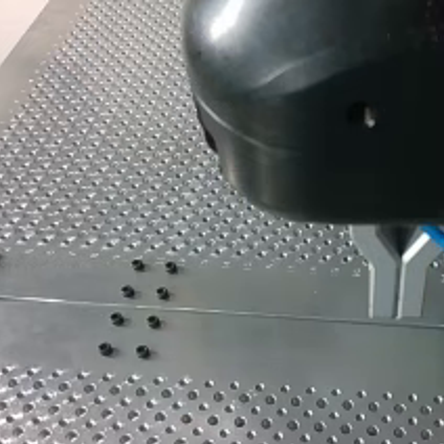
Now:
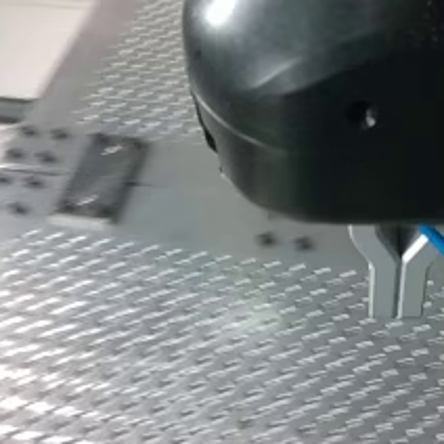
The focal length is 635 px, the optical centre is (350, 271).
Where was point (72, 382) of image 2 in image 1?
out of view
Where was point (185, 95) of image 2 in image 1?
[46, 202]
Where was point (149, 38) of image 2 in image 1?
[17, 148]
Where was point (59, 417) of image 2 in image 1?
out of view
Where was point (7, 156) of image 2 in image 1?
out of view
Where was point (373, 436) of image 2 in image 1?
out of view
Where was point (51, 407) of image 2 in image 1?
out of view
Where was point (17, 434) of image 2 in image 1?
out of view
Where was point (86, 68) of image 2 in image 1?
out of view
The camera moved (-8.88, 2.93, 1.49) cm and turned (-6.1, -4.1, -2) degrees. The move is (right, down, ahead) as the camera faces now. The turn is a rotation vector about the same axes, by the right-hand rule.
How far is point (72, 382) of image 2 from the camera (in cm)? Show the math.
In image 1: out of view, so can't triangulate
Depth by eye: about 44.4 cm
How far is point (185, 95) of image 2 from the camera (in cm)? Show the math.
In image 1: (46, 202)
Lens distortion: small
Corrected for the turn = (46, 202) rotated by (6.1, 4.1, 2) degrees = (99, 126)
Shift in x = 99 - 185 = -86 px
Pixels from centre = 99 - 350 = -251 px
Depth = (focal length * move right - pixels from centre * move ahead) / shift = (635 * (-8.88) - (-251) * 1.49) / (-86) = (-5638.8 - (-373.99)) / (-86) = -5264.81 / (-86) = 61.2 cm
